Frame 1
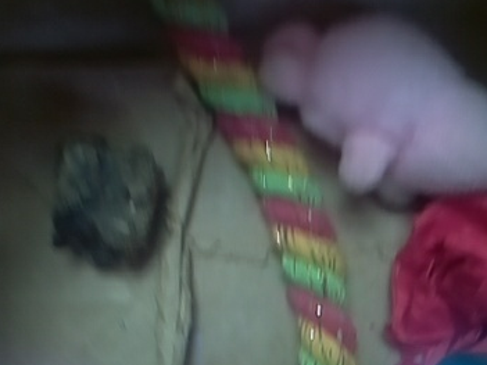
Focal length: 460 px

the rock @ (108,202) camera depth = 12 centimeters
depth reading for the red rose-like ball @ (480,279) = 11 centimeters
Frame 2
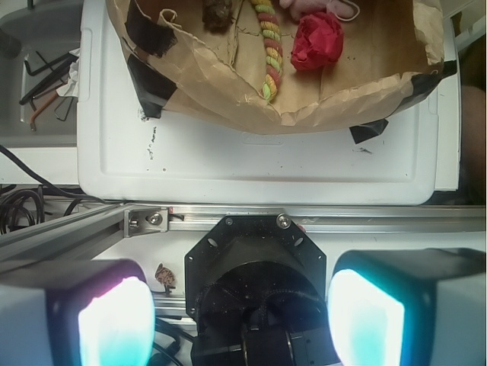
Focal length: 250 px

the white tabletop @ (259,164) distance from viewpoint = 28 centimeters
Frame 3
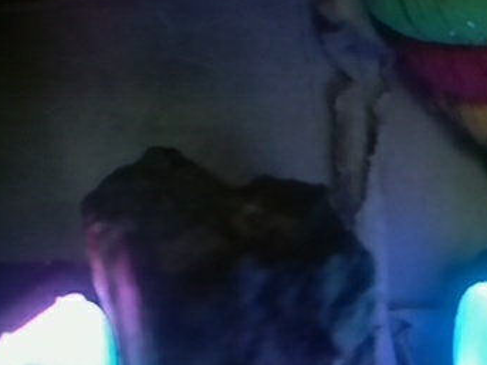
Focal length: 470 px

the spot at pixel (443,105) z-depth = 7 centimeters
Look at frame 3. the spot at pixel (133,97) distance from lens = 7 centimeters
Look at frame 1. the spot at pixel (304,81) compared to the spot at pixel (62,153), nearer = The spot at pixel (62,153)
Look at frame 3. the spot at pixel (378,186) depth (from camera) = 7 centimeters
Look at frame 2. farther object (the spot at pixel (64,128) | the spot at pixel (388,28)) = The spot at pixel (64,128)
